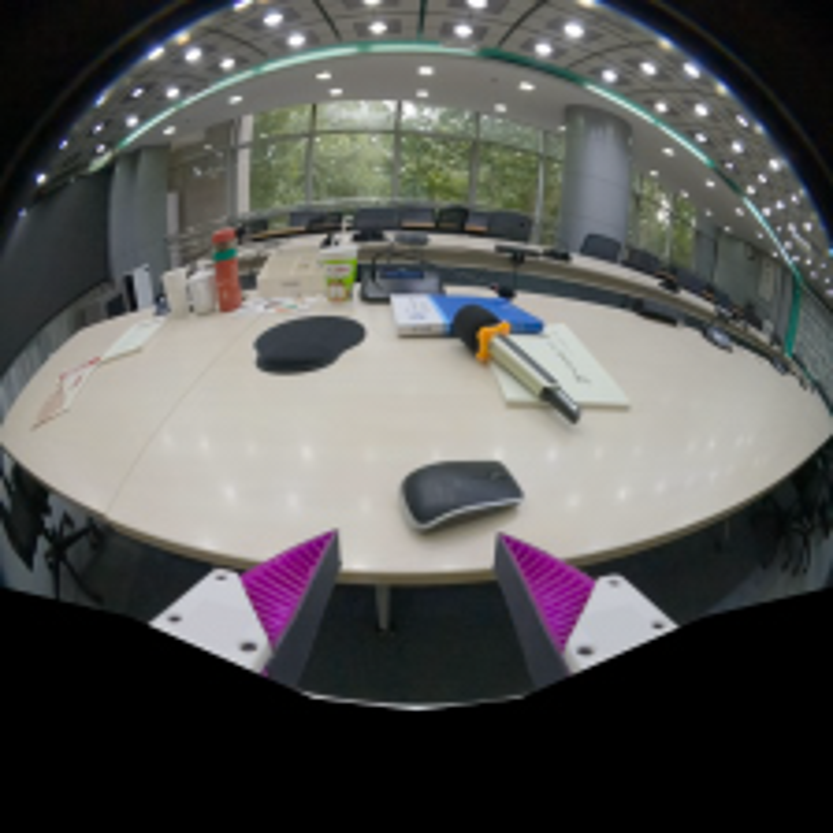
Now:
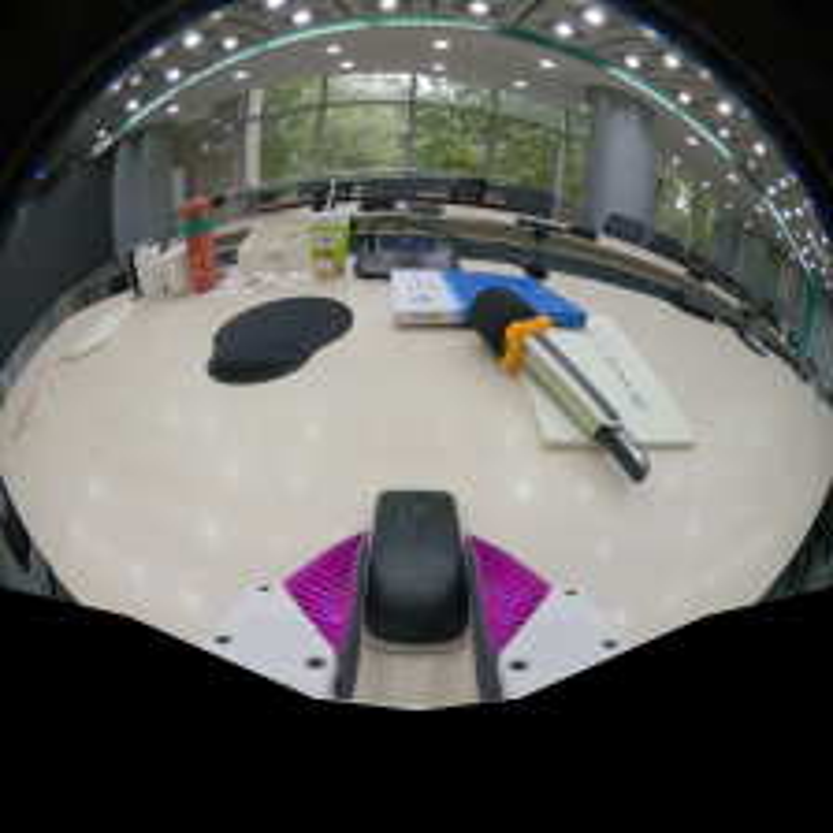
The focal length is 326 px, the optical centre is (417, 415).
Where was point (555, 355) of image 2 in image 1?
[513, 347]
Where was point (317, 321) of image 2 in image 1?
[338, 333]
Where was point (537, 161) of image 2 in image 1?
[518, 184]
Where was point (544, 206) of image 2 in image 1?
[522, 231]
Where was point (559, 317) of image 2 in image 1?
[522, 326]
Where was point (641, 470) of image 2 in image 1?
[574, 414]
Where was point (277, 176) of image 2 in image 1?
[265, 203]
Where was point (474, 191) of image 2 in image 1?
[456, 219]
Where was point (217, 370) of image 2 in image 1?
[268, 364]
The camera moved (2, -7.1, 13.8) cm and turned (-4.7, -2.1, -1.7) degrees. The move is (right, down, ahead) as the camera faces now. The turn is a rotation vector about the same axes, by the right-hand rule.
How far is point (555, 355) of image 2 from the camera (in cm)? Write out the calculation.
In image 1: (513, 347)
Lens distortion: too large to triangulate
Estimated depth ≈ 29.8 cm
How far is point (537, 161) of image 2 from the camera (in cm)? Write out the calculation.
In image 1: (518, 184)
Lens distortion: too large to triangulate
Estimated depth ≈ 373.3 cm
